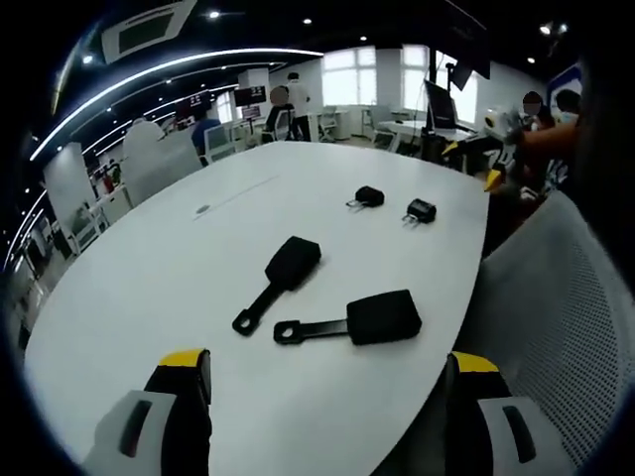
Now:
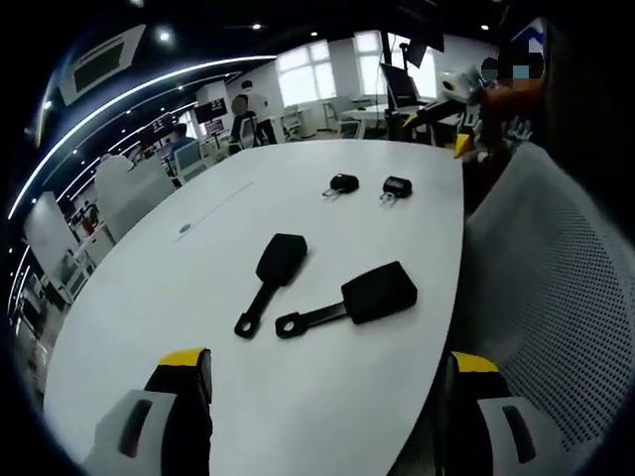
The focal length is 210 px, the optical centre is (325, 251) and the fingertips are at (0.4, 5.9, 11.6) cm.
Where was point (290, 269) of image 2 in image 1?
[299, 274]
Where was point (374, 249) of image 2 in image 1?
[387, 271]
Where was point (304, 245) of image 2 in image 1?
[318, 252]
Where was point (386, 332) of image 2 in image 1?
[384, 357]
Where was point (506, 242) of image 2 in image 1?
[521, 285]
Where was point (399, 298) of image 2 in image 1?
[401, 328]
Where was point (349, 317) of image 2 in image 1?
[349, 336]
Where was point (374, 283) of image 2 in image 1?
[380, 308]
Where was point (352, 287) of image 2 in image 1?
[358, 307]
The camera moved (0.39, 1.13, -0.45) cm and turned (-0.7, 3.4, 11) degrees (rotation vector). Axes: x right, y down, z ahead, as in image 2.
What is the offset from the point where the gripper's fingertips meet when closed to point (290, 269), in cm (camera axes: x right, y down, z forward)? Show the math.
Match in image 1: (299, 274)
Lens distortion: small
Without the rotation = (299, 274) rotated by (0.7, -3.4, -11) degrees = (291, 277)
Disparity in y = 277 − 269 = 8 px, too small to triangulate
Depth by eye ≈ 27.2 cm
Right of the camera = (x − centre x) × depth / focal length = (290 − 325) × 27.2 / 210 = -4.5 cm
Down from the camera = (y − centre y) × depth / focal length = (269 − 251) × 27.2 / 210 = 2.3 cm
From the fingertips = (right, down, depth) − fingertips = (-4.5, 2.3, 27.2) − (0.4, 5.9, 11.6) = (-4.9, -3.6, 15.6) cm
Between the fingers? no
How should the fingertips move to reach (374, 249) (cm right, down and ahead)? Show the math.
Match in image 1: (387, 271)
Lens distortion: small
Without the rotation = (387, 271) rotated by (0.7, -3.4, -11) degrees = (376, 257)
Disparity in y = 257 − 249 = 8 px, too small to triangulate
Depth by eye ≈ 29.7 cm
Right of the camera = (x − centre x) × depth / focal length = (374 − 325) × 29.7 / 210 = 6.9 cm
Down from the camera = (y − centre y) × depth / focal length = (249 − 251) × 29.7 / 210 = -0.3 cm
From the fingertips = (right, down, depth) − fingertips = (6.9, -0.3, 29.7) − (0.4, 5.9, 11.6) = (6.5, -6.2, 18.1) cm
Between the fingers? no
